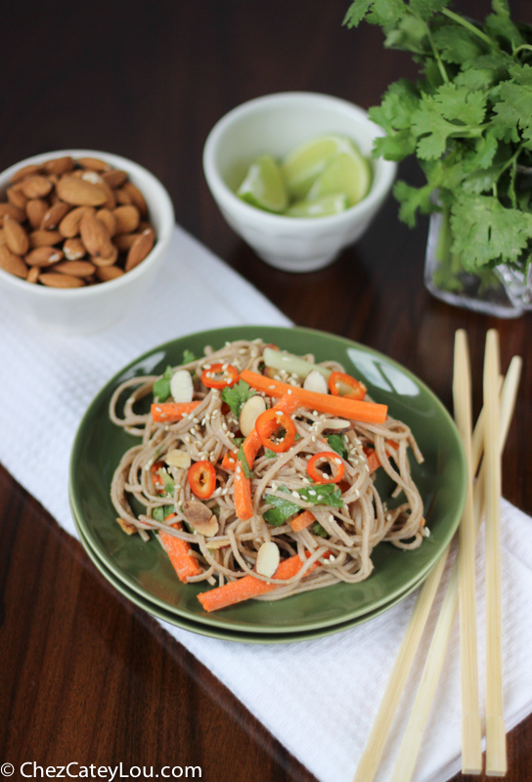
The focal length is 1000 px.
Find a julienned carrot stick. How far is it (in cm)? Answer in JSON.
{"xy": [319, 399], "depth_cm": 46.5}
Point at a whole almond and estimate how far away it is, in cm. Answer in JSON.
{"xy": [80, 192], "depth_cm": 52.9}
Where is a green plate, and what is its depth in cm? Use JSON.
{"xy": [301, 607], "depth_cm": 43.7}
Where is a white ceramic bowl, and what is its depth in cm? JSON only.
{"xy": [278, 141], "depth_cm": 61.4}
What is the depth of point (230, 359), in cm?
49.2
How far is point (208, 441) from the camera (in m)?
0.467
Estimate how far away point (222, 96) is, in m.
0.697
